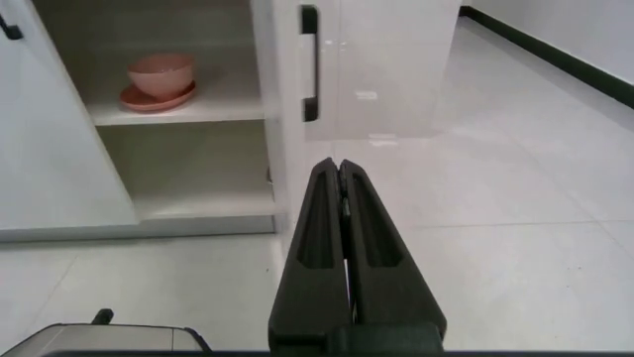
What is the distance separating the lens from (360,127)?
4.560 feet

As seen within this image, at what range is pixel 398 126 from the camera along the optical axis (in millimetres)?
1390

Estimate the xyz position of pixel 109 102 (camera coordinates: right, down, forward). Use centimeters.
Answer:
(-47.9, -18.6, 73.5)

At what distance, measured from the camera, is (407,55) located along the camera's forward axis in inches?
47.19

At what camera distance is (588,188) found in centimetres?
103.1

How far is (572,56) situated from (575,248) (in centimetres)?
142.5

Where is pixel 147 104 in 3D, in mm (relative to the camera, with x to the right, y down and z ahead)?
(-368, -170, 694)

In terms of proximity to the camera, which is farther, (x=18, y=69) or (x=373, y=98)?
(x=373, y=98)

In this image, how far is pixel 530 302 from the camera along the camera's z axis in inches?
30.32

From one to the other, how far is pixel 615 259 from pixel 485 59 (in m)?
1.263

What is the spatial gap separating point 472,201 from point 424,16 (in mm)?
666

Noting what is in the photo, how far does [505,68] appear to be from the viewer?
1.650m

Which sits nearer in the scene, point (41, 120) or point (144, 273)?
point (41, 120)

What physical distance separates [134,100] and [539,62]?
1942mm

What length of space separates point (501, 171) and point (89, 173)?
4.040 ft

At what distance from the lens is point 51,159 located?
706 millimetres

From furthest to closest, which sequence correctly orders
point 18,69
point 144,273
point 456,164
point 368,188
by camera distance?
point 456,164
point 144,273
point 18,69
point 368,188

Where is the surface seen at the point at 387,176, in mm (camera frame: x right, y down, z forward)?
(250, -21, 1106)

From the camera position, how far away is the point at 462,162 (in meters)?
1.139

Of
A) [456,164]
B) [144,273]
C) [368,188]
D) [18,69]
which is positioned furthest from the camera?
[456,164]

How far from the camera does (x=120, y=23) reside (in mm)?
926

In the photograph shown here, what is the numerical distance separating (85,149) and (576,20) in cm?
231.9

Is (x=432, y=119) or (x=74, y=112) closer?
(x=74, y=112)
